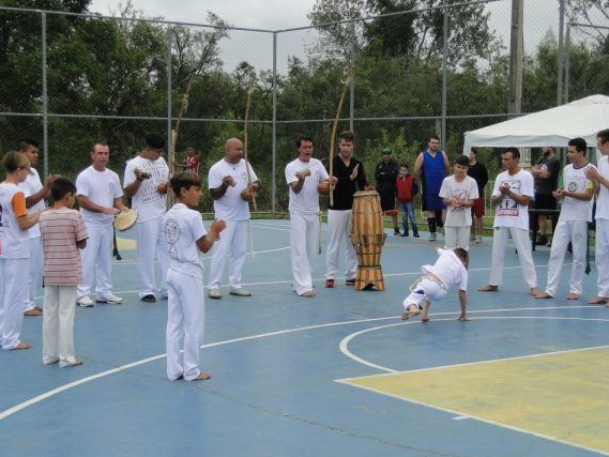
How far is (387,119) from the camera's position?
80.0 ft

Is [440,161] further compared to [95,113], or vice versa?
[95,113]

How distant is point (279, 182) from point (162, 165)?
591 inches

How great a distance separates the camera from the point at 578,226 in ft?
43.2

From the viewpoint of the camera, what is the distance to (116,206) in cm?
1294

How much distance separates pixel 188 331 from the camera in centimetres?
842

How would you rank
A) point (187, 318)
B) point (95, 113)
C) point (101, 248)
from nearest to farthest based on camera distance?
point (187, 318) < point (101, 248) < point (95, 113)

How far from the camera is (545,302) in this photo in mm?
13276

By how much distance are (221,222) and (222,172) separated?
4757 mm

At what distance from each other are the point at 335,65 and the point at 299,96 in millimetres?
1308

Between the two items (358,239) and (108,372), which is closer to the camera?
(108,372)

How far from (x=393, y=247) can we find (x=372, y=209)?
6.33m

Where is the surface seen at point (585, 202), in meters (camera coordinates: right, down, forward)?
(3.68, -0.34, 13.09)

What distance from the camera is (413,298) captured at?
461 inches

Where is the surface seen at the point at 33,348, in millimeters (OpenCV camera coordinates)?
(-2714, 1201, 9970)

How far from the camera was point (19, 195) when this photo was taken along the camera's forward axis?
32.3ft

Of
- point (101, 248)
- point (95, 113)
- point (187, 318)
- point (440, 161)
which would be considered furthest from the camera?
point (95, 113)

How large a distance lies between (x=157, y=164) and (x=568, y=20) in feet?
38.7

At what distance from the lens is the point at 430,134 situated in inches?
990

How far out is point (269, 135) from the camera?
91.5ft

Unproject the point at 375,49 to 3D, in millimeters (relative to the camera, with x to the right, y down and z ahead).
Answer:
(2097, -5305, 29765)

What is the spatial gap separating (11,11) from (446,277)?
16700 mm

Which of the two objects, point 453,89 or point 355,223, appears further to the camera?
point 453,89
